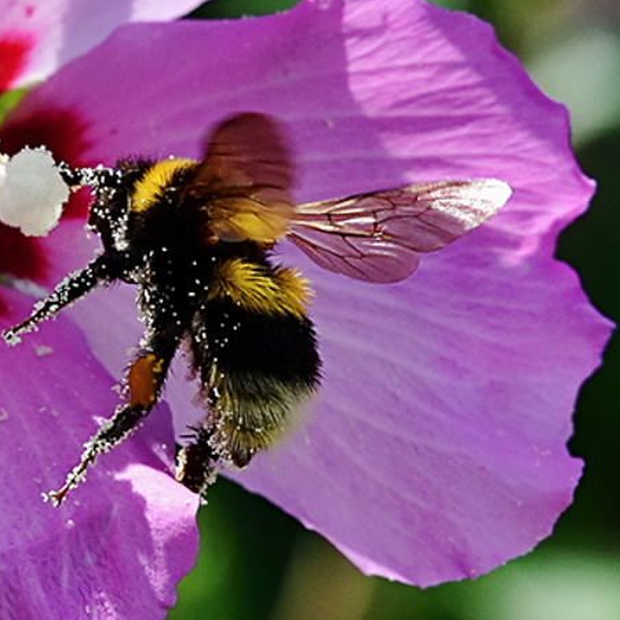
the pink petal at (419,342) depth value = 0.179m
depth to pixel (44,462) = 0.175m
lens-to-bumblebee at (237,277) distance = 0.169m
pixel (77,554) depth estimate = 0.172m
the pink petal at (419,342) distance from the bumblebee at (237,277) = 0.017m
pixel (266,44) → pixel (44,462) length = 0.031m
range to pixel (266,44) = 0.178m
